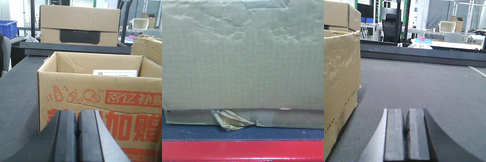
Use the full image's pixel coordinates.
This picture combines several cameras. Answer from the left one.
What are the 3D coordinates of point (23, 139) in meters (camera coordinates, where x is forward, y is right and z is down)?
(0.346, -0.119, 0.121)

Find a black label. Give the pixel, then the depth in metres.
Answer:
(80, 37), 1.003 metres

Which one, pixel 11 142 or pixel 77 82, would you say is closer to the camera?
pixel 77 82

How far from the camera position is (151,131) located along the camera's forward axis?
26.0cm

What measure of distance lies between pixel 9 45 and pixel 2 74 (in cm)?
21.6

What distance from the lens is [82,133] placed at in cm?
8.0

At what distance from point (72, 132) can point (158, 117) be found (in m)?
0.208

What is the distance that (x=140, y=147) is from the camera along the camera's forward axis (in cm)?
27.2

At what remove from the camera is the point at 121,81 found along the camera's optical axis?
9.35 inches

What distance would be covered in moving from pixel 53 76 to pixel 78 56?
6.28 inches

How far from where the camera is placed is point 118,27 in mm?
1029

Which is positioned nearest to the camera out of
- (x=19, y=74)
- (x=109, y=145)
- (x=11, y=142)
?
(x=109, y=145)

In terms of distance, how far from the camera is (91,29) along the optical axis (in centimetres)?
100.6

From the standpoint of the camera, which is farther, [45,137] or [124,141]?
[124,141]

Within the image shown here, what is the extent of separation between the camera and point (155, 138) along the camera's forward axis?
0.866 feet

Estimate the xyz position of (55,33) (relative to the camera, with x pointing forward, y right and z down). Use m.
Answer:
(0.989, -0.156, -0.287)

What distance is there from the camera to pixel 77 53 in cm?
40.1

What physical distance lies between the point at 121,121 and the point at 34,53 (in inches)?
32.14
